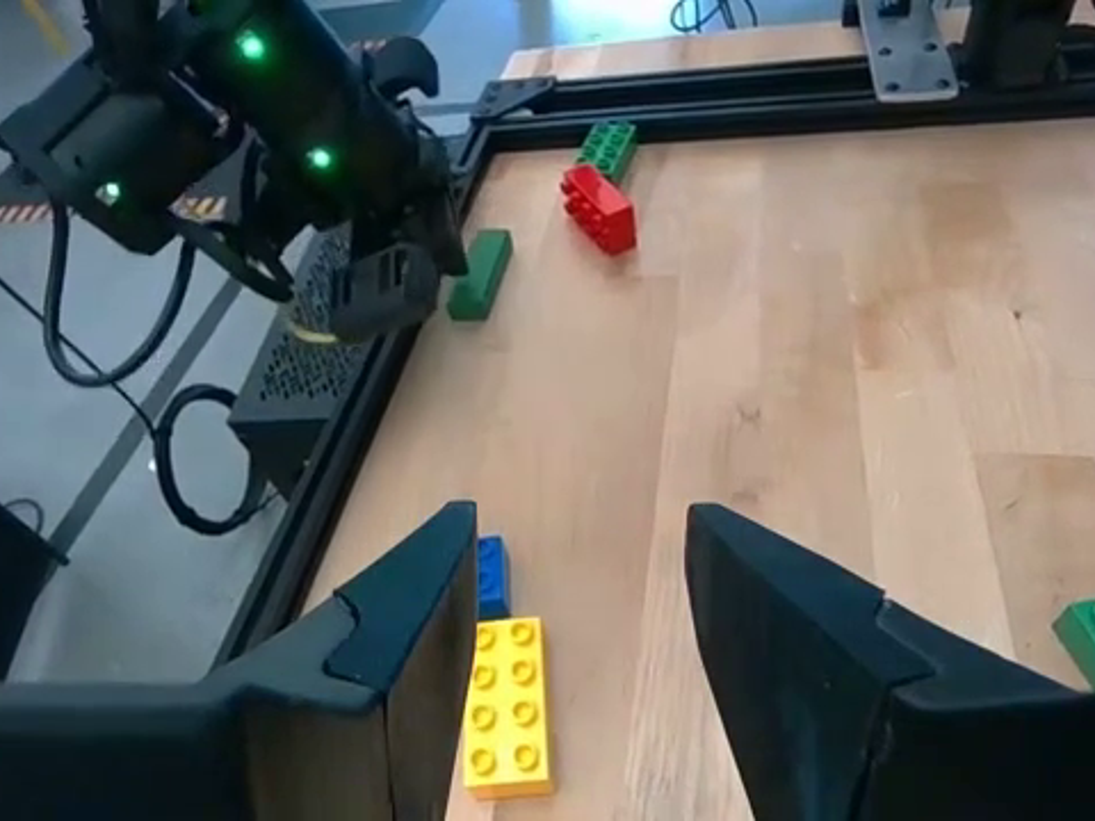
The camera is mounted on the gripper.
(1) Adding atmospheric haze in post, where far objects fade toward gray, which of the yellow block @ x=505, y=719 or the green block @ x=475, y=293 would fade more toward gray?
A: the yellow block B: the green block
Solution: B
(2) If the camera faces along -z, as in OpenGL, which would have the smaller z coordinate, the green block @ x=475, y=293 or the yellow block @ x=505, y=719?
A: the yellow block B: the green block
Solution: B
